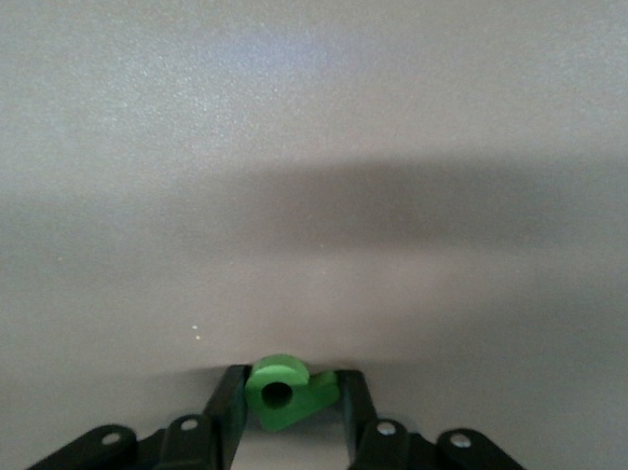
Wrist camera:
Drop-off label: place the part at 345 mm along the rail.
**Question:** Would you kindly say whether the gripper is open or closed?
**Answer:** Partly open, around an object

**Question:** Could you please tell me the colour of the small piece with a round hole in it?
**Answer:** The small piece with the round hole is green.

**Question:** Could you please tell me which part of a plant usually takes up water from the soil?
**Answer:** The roots

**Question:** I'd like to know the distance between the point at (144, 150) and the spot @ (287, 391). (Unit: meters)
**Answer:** 0.100 meters

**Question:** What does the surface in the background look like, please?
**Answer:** A plain, smooth greyish surface

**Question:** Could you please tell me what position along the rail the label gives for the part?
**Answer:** The label gives a position of 345 mm along the rail.

